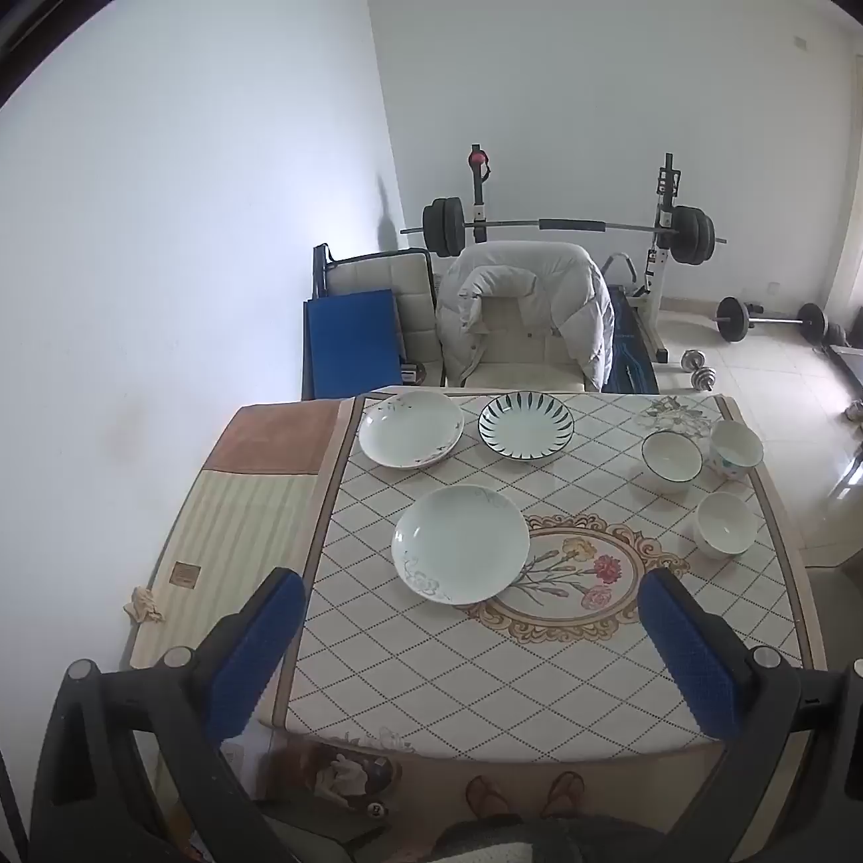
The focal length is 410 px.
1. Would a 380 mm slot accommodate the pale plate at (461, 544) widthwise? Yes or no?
yes
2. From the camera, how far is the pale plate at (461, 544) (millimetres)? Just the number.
600
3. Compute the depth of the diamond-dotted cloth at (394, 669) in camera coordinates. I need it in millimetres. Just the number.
476
